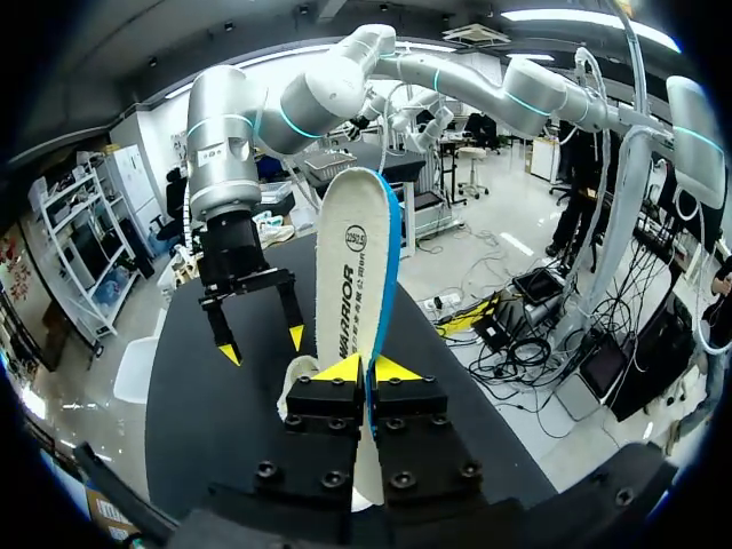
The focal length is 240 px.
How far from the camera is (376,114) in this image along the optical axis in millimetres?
1223

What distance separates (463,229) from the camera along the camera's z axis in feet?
6.820

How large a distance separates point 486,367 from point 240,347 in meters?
1.021

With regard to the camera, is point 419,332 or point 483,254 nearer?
point 419,332

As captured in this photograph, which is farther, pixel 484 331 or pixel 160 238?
pixel 160 238

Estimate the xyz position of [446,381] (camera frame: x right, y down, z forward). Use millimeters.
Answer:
(128, 184, 351)

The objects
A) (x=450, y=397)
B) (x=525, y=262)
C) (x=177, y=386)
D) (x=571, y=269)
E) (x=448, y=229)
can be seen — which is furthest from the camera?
(x=448, y=229)

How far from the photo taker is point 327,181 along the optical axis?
1.221 metres

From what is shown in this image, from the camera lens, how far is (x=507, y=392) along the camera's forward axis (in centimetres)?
84.7

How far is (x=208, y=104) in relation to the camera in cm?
21.2

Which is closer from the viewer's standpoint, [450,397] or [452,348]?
[450,397]

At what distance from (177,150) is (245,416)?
4.961 m

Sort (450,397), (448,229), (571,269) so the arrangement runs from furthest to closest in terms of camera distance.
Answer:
(448,229), (571,269), (450,397)

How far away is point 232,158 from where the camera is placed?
0.235 meters

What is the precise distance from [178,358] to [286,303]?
0.430 meters

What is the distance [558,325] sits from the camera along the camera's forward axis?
0.911m

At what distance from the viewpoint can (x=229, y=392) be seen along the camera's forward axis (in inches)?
14.45

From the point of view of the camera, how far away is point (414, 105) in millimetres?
1137

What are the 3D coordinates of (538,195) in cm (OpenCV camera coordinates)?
(225.7, -98.5, 253.1)

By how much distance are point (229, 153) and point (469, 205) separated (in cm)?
259.6

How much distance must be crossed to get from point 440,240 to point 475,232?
1.188 feet

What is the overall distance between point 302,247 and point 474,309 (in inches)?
41.96

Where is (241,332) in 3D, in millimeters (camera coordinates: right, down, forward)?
(-290, 145, 488)
